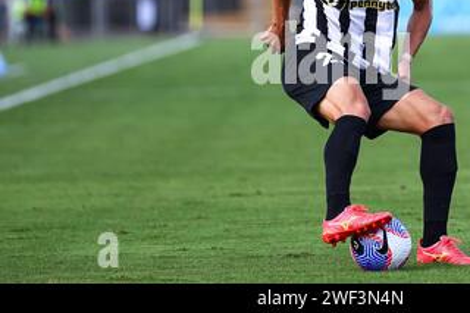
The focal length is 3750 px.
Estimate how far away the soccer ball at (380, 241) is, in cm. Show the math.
Edges: (355, 262), (410, 235)
True size ≈ 31.9 cm
Apparent size = √((410 − 355)² + (262 − 235)²) = 61 px
Distance from the camera = focal length × true size ÷ apparent size = 3750 × 31.9 ÷ 61 = 1961.1 cm
